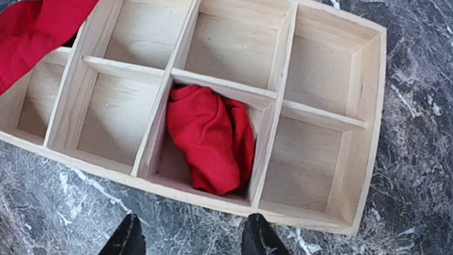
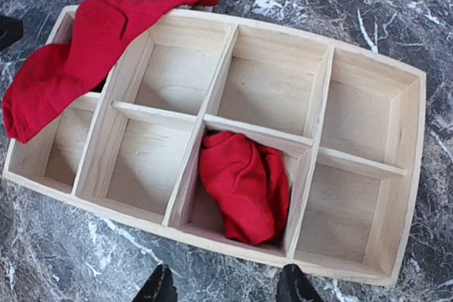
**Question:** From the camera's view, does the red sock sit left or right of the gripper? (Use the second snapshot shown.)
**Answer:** left

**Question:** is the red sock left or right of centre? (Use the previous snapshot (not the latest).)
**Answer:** left

